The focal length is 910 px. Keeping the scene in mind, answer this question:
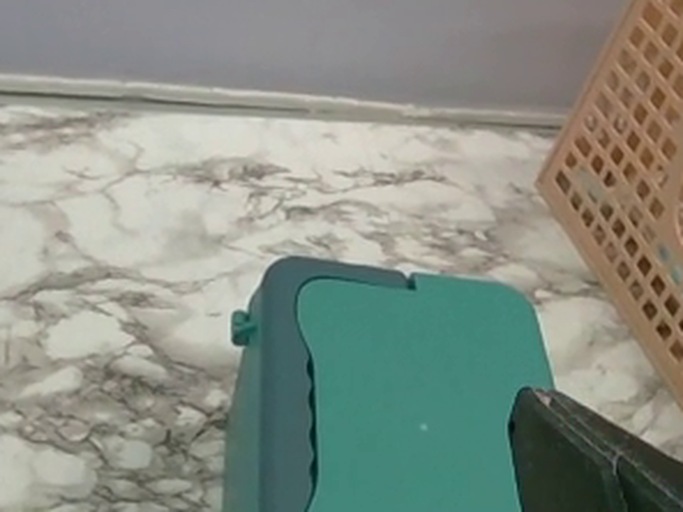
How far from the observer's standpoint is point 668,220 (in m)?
0.685

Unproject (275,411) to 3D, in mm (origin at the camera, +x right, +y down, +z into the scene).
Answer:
(-30, 71, 406)

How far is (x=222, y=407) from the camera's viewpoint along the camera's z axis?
584mm

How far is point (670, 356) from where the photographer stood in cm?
68.8

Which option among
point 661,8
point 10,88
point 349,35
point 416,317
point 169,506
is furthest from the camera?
point 349,35

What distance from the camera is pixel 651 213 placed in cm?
70.0

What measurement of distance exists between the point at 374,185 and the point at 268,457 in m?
0.420

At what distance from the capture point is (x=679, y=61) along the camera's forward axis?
2.178 ft

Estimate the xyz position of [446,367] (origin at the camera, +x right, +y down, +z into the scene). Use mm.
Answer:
(51, 55, 448)

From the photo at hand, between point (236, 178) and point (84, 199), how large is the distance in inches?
4.99

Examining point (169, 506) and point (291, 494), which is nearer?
point (291, 494)

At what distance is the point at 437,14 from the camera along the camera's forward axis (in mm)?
822

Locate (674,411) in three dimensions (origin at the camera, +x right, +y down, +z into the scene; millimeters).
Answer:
(245, 115, 675)

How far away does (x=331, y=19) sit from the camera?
80.4cm

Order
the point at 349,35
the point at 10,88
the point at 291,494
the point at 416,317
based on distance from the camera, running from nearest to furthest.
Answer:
the point at 291,494, the point at 416,317, the point at 10,88, the point at 349,35

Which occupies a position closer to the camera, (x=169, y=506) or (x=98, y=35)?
(x=169, y=506)

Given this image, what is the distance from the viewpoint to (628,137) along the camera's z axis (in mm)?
719

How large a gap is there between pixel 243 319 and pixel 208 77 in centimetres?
41.3

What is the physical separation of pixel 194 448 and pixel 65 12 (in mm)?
398

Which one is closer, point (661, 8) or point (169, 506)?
point (169, 506)

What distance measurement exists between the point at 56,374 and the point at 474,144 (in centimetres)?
45.6

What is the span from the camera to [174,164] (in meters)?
0.740

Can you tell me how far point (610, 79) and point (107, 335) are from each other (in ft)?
1.436
